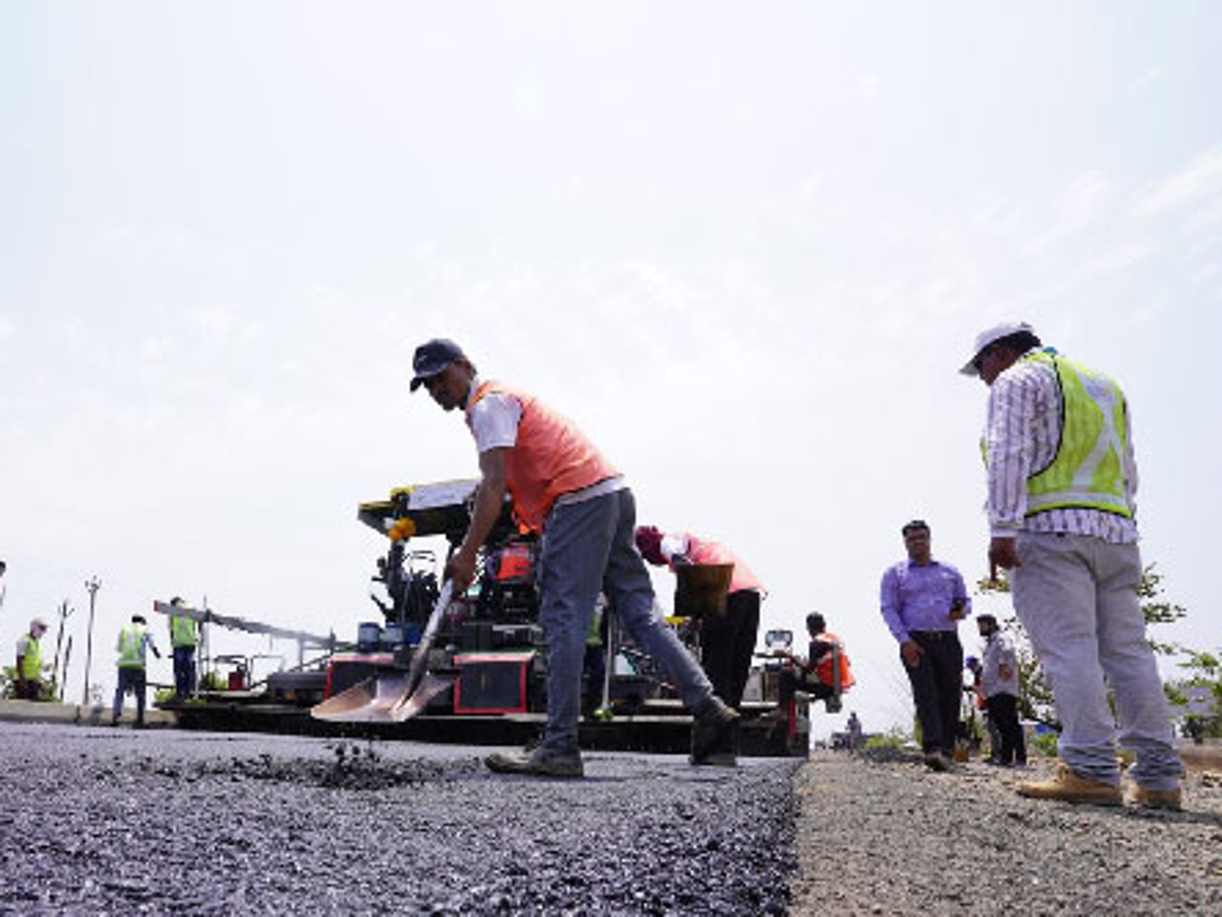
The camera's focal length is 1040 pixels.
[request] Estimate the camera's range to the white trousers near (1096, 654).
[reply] about 3.54m
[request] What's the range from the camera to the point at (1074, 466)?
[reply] about 3.59m
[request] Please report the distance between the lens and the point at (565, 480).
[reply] about 3.92m
